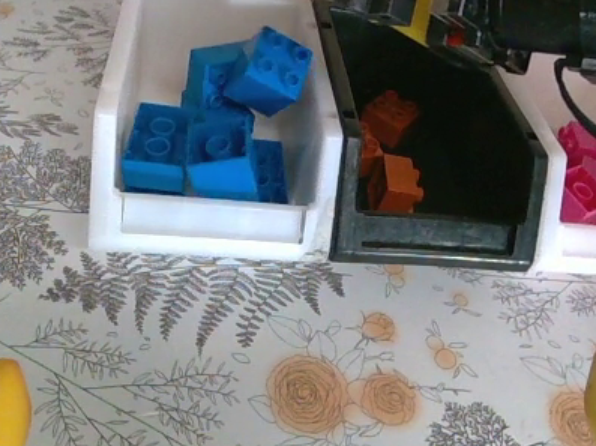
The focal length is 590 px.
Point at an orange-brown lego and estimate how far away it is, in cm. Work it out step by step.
Location: (388, 116)
Edge pixels: (369, 103), (406, 130)
Span in pixels = sqrt((406 - 369)^2 + (130 - 103)^2) = 46 px
True span: about 3.2 cm
Depth = focal length * true span / span in pixels = 590 * 3.2 / 46 = 41.0 cm
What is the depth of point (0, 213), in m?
0.315
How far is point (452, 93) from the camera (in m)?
0.418
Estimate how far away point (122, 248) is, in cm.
28.5
